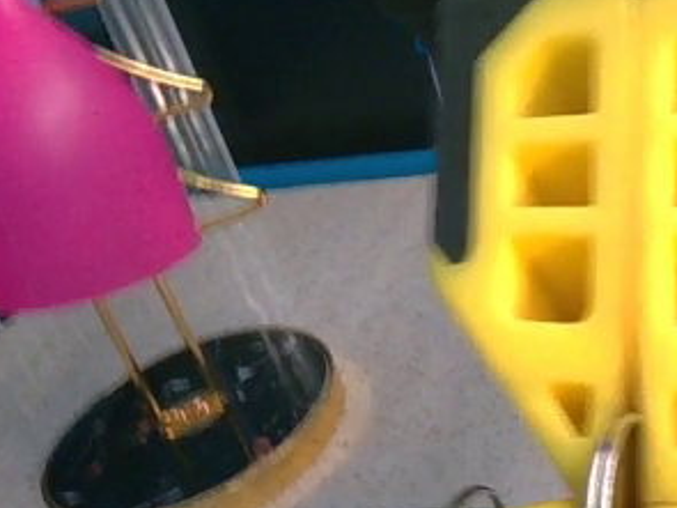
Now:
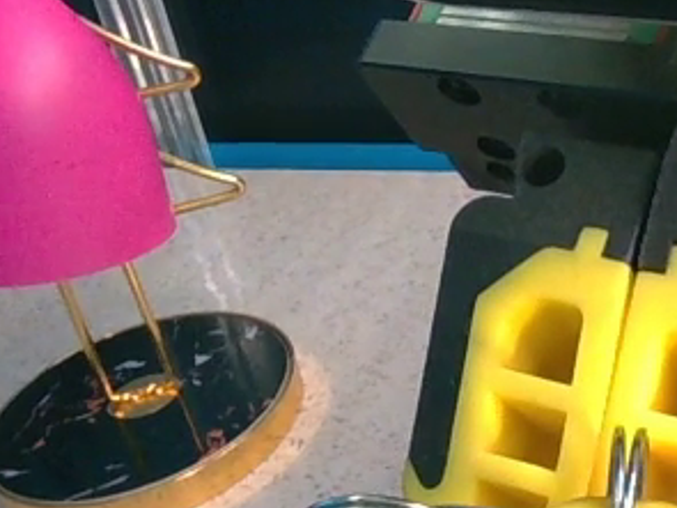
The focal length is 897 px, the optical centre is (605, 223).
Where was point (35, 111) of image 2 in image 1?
[51, 134]
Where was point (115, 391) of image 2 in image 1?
[164, 411]
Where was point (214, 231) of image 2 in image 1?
[249, 250]
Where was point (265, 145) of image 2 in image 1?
[292, 166]
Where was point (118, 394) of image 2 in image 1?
[166, 413]
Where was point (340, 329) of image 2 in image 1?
[377, 333]
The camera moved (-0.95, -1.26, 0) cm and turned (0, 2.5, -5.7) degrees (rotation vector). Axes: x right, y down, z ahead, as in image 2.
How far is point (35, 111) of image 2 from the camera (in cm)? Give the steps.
Match in image 1: (51, 134)
Lens distortion: too large to triangulate
Depth ≈ 31.2 cm
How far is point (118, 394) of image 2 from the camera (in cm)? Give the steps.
Match in image 1: (166, 413)
Lens distortion: small
With the camera's turn undone = (166, 413) rotated by (0, -2.5, 5.7) degrees = (99, 370)
Shift in y = 370 - 394 = -24 px
Pixels from centre = 370 - 223 = 147 px
Depth = (focal length · move down - pixels from centre · move ahead) / shift = (897 · (-1.26) - 147 · 0) / (-24) = (-1130.22 - 0) / (-24) = -1130.22 / (-24) = 47.1 cm
